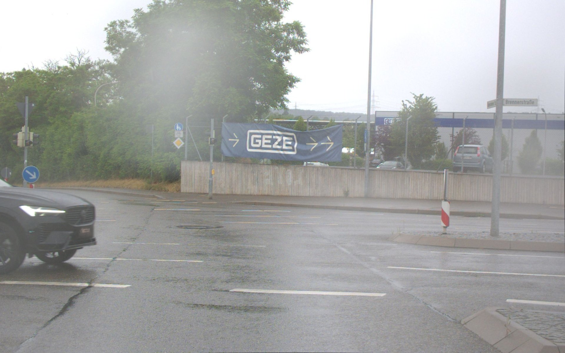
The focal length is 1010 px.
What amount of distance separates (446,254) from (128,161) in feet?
165

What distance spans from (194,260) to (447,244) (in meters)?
5.47

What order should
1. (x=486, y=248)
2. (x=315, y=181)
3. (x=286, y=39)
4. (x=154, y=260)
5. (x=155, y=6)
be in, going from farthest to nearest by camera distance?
(x=155, y=6), (x=286, y=39), (x=315, y=181), (x=486, y=248), (x=154, y=260)

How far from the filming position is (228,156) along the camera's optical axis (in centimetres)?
4904

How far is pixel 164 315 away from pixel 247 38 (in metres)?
38.0

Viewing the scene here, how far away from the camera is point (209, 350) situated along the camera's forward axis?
821cm

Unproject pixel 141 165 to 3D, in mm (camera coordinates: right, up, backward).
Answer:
(-8560, 477, -62238)

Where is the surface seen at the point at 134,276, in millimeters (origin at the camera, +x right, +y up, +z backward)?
(-1948, -1376, -13450)

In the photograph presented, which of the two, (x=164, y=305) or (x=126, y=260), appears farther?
(x=126, y=260)

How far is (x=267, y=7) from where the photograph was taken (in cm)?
4789

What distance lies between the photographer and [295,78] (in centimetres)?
4866

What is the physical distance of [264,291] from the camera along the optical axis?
39.0 ft

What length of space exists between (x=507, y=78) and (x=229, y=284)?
936 centimetres

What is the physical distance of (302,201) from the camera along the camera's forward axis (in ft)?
120

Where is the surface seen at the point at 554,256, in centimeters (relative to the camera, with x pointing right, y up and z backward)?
(468, -142, -1722)

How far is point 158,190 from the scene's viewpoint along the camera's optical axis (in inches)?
2018

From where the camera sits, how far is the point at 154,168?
60435 mm

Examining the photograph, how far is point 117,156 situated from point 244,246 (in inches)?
2085

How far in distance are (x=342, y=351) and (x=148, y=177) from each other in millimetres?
54868

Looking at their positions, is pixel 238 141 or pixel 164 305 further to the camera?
pixel 238 141

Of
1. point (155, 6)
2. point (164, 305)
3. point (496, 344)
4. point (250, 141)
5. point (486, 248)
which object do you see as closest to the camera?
point (496, 344)

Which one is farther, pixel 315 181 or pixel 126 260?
pixel 315 181

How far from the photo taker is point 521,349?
7945mm
